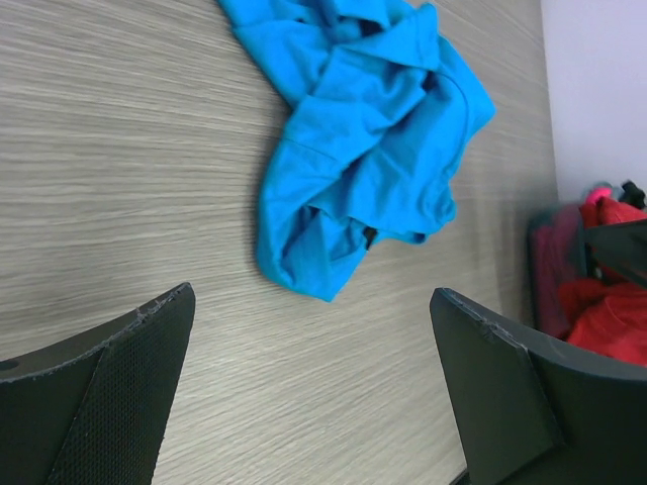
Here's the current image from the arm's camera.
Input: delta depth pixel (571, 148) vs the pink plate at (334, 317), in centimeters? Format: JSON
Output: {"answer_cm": null}
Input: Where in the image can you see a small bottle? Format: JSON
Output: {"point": null}
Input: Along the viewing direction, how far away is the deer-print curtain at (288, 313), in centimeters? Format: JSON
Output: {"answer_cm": null}
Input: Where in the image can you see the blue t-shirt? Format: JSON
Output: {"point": [364, 141]}
